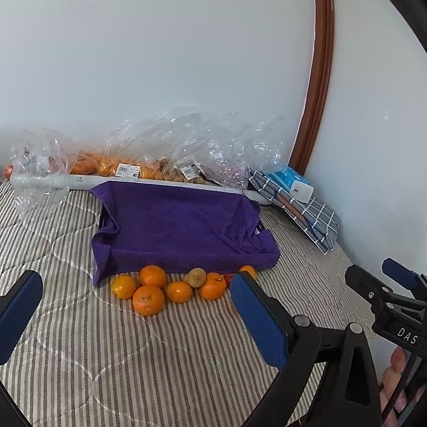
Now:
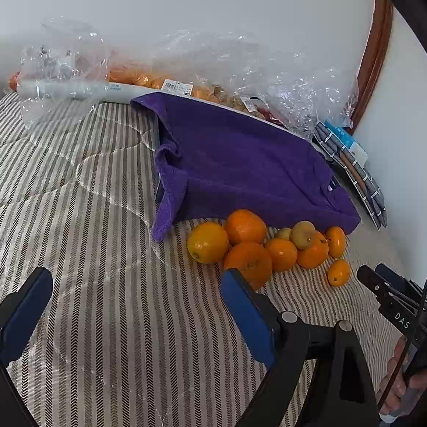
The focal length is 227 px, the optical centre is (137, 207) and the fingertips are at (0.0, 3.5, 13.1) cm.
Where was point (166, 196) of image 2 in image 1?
[96, 262]
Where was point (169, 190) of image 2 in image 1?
[97, 259]
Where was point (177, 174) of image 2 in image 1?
[103, 248]
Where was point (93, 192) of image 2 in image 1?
[61, 260]
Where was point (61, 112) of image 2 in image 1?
[42, 201]
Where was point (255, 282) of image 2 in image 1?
[150, 310]
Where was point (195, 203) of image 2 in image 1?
[120, 263]
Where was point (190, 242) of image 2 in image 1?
[112, 287]
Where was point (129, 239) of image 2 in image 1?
[80, 285]
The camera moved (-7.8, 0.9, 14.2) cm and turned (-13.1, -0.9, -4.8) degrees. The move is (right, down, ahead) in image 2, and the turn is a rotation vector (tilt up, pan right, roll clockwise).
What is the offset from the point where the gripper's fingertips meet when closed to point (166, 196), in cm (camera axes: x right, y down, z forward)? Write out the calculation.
In image 1: (96, 262)
Lens distortion: small
With the camera's turn undone = (96, 262) rotated by (13.1, 0.9, 4.8) degrees = (99, 206)
Shift in x = 99 - 166 = -67 px
Pixels from centre = 99 - 137 = -38 px
Depth = (focal length * move right - pixels from centre * move ahead) / shift = (227 * (-7.8) - (-38) * 14.2) / (-67) = (-1770.6 - (-539.6)) / (-67) = -1231 / (-67) = 18.4 cm
Right of the camera = (x - centre x) * depth / focal length = (166 - 137) * 18.4 / 227 = 2.4 cm
Down from the camera = (y - centre y) * depth / focal length = (196 - 207) * 18.4 / 227 = -0.9 cm
From the fingertips = (right, down, depth) - fingertips = (2.4, -0.9, 18.4) - (0.0, 3.5, 13.1) = (2.4, -4.4, 5.3) cm
Is that point where the fingertips would close? no
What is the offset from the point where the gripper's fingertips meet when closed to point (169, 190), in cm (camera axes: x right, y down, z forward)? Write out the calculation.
In image 1: (97, 259)
Lens distortion: small
With the camera's turn undone = (97, 259) rotated by (13.1, 0.9, 4.8) degrees = (100, 203)
Shift in x = 100 - 169 = -69 px
Pixels from centre = 100 - 137 = -37 px
Depth = (focal length * move right - pixels from centre * move ahead) / shift = (227 * (-7.8) - (-37) * 14.2) / (-69) = (-1770.6 - (-525.4)) / (-69) = -1245.2 / (-69) = 18.0 cm
Right of the camera = (x - centre x) * depth / focal length = (169 - 137) * 18.0 / 227 = 2.5 cm
Down from the camera = (y - centre y) * depth / focal length = (190 - 207) * 18.0 / 227 = -1.3 cm
From the fingertips = (right, down, depth) - fingertips = (2.5, -1.3, 18.0) - (0.0, 3.5, 13.1) = (2.5, -4.8, 4.9) cm
Is that point where the fingertips would close? no
